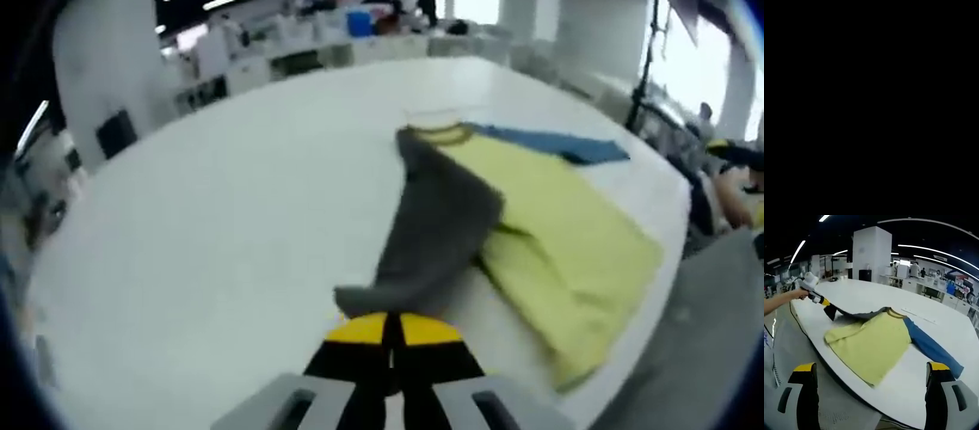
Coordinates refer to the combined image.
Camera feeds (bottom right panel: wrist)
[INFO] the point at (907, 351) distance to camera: 34 centimeters
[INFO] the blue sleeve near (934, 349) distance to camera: 34 centimeters
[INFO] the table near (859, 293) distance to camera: 90 centimeters
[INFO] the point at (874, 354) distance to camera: 33 centimeters
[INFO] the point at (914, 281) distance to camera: 220 centimeters
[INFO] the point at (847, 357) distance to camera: 31 centimeters
